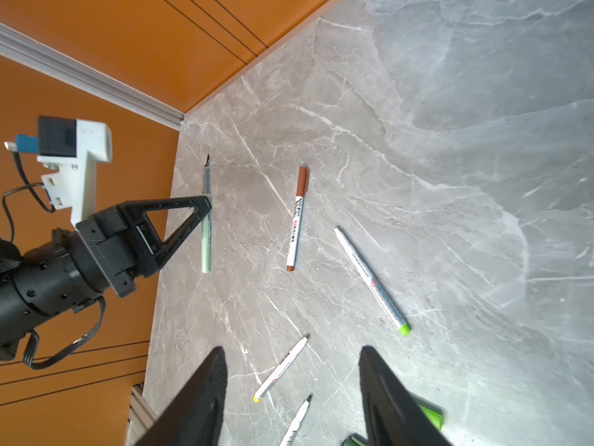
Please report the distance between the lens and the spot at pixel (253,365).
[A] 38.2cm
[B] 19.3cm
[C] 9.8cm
[A]
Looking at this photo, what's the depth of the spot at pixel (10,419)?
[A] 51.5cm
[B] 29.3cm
[A]
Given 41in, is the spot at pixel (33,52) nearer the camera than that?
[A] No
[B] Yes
[B]
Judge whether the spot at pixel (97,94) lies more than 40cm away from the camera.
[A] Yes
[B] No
[A]
